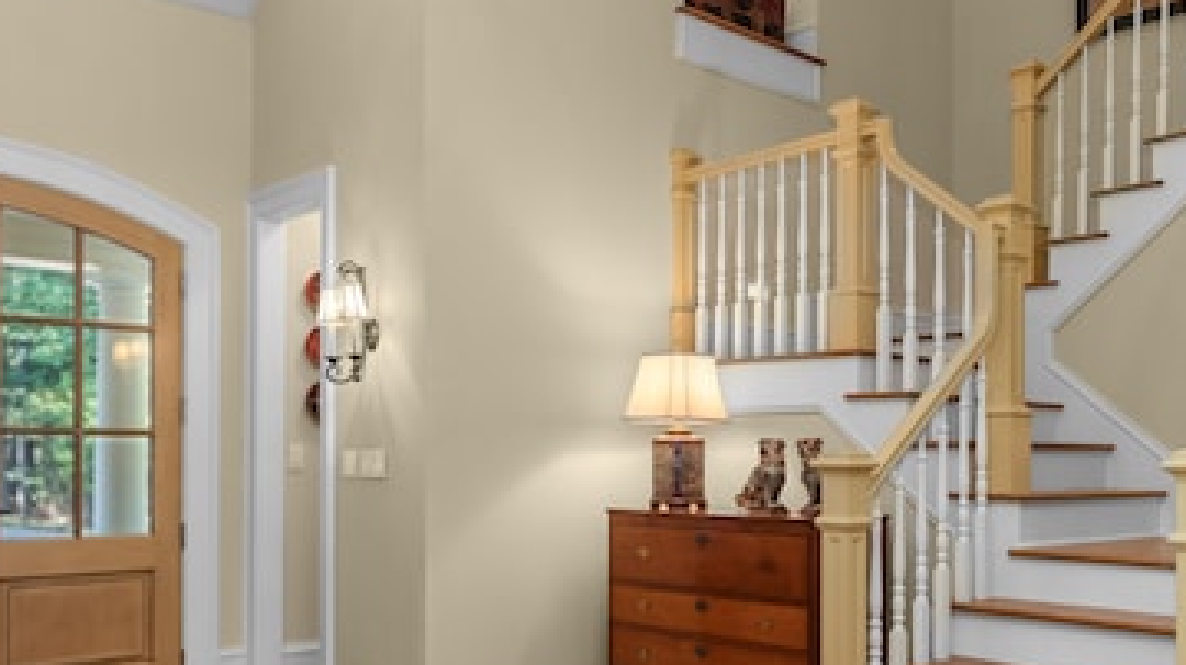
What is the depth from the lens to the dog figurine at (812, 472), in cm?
447.3
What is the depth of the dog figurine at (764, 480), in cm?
443.0
